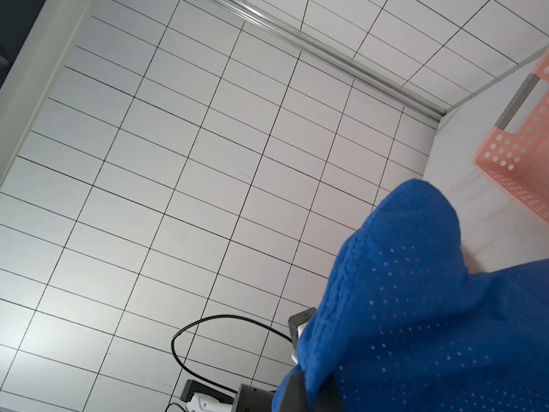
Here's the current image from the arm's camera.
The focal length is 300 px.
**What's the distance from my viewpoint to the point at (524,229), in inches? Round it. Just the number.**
16

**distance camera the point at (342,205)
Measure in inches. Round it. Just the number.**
32

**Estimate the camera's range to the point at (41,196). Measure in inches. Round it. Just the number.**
29

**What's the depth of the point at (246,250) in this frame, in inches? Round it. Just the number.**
30

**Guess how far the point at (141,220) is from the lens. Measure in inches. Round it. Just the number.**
29

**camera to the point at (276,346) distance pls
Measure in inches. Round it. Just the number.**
29

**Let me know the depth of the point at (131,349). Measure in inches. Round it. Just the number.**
28

